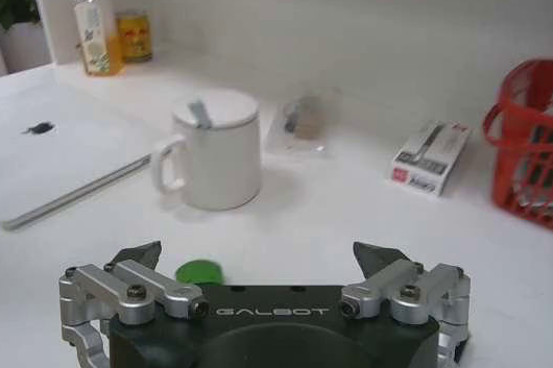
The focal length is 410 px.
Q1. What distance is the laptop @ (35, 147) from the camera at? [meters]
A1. Estimated at 0.502 meters.

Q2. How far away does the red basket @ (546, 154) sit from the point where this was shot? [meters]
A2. Looks like 0.356 meters.

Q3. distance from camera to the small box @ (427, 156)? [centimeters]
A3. About 45.7 centimeters from the camera.

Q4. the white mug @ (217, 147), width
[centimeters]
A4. It measures about 10.4 centimeters.

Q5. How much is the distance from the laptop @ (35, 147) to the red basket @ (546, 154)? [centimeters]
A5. About 54.2 centimeters apart.

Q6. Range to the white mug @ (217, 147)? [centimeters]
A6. It's about 37.8 centimeters away.

